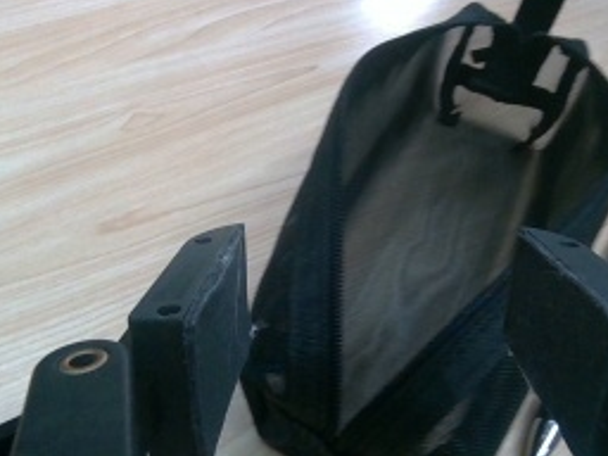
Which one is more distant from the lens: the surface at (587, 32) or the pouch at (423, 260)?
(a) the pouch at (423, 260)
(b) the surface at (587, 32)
(b) the surface at (587, 32)
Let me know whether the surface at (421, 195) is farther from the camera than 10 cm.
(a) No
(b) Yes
(b) Yes
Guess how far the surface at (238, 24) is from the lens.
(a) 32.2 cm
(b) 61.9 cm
(a) 32.2 cm
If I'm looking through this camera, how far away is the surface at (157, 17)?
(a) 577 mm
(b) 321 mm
(b) 321 mm
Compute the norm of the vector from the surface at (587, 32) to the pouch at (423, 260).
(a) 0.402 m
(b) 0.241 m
(b) 0.241 m
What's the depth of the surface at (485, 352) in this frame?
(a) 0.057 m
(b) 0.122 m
(b) 0.122 m
